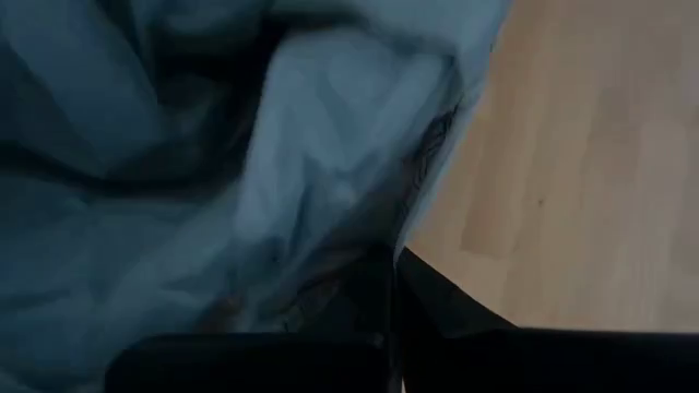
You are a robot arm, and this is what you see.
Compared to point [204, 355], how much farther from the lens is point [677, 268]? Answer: About 12.1 in.
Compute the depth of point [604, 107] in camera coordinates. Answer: About 13.5 in.
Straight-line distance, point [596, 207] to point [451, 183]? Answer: About 5.7 in apart.
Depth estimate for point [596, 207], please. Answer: 13.8 in or so.
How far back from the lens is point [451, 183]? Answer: Its depth is about 14.2 in.
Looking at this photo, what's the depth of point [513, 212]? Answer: The depth is 14.1 in.
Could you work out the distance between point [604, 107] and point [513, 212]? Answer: I'd say 5.2 in.
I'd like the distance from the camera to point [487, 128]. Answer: It's roughly 13.8 in from the lens.
